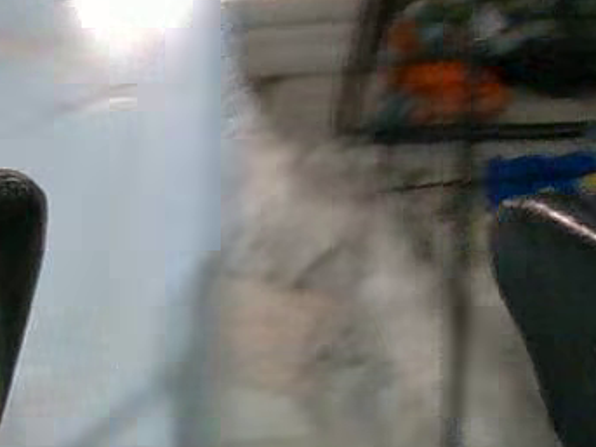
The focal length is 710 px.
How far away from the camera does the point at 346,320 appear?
1.130 metres

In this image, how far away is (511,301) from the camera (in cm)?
10.4

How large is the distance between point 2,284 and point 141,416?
0.248 feet

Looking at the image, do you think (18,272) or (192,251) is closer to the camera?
(18,272)

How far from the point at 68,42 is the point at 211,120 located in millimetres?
86

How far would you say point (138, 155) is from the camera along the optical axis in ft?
0.726

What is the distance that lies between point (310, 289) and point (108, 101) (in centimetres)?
94.8

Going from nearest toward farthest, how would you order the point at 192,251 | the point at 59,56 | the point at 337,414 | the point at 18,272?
the point at 18,272
the point at 192,251
the point at 59,56
the point at 337,414

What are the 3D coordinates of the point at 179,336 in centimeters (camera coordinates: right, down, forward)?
(-2.8, 2.6, 16.5)

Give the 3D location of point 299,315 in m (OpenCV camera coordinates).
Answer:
(0.000, 0.144, 1.135)

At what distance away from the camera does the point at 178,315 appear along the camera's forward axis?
0.553 feet

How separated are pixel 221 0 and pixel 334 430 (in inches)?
29.27

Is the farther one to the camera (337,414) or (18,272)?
(337,414)

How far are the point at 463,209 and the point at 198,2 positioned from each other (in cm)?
52.2

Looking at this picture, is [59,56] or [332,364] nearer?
[59,56]

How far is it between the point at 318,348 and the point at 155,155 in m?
0.890

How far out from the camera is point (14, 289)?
0.277ft

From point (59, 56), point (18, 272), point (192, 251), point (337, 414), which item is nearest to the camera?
point (18, 272)

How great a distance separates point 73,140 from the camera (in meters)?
0.227

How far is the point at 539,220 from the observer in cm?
9.4

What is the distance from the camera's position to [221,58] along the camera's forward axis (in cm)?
29.8

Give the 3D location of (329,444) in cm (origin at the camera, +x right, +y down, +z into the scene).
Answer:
(3.8, 28.7, 95.9)

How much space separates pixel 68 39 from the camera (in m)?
0.292
